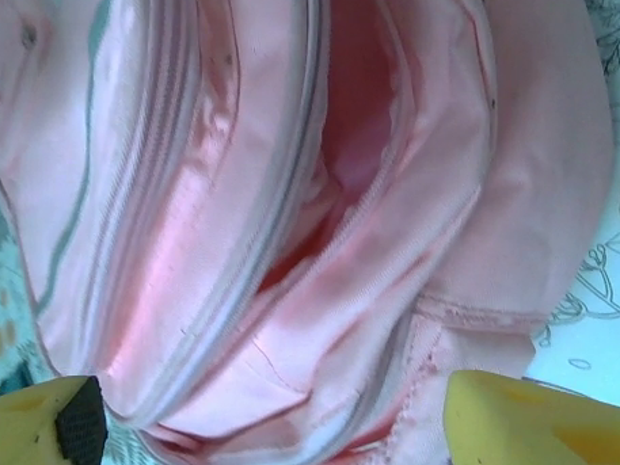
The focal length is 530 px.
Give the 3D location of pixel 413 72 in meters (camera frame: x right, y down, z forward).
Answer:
(0.030, -0.046, 0.153)

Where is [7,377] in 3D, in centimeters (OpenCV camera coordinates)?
(-31.2, 15.0, 53.0)

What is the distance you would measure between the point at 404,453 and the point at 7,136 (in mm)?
275

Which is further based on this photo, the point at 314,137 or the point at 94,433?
the point at 314,137

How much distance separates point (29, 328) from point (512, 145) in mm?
492

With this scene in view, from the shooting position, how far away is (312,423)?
19.4 cm

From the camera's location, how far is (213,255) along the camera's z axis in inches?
6.29

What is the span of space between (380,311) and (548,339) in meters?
0.08

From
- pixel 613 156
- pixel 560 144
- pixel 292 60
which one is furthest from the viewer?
pixel 613 156

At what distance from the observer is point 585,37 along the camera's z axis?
0.18 metres

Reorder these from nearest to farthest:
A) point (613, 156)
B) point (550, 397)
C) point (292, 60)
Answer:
point (550, 397), point (292, 60), point (613, 156)

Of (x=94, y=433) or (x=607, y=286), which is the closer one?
(x=94, y=433)

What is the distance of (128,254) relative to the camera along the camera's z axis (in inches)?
6.90

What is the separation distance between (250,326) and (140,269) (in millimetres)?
43

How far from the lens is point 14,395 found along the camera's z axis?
8.2cm

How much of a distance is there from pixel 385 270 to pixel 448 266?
21mm

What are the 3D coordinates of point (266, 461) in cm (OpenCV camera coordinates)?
(-1.7, 8.9, 21.0)

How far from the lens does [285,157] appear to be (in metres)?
0.14

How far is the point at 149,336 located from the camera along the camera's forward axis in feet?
0.63

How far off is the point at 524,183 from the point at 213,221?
97 mm

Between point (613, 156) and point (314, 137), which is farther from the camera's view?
point (613, 156)

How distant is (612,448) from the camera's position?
3.01 inches

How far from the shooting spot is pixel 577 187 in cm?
18.0
